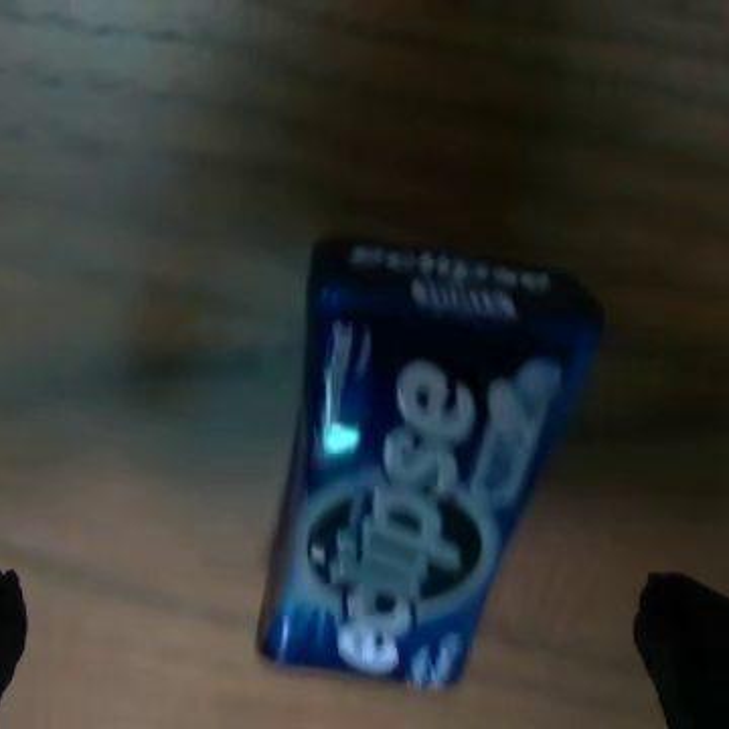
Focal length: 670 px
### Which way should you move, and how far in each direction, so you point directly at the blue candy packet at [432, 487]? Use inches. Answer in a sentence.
Lining the jaws up with the blue candy packet at [432, 487] requires a translation of 0.5 inches to the right and 0.6 inches up.

